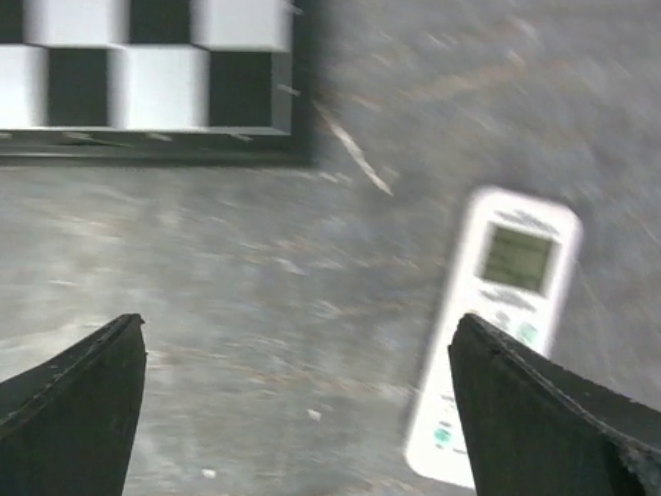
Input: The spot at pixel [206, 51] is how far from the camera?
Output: 26.6 cm
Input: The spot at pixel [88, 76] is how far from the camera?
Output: 26.3 cm
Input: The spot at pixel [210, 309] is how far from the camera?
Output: 29.0 cm
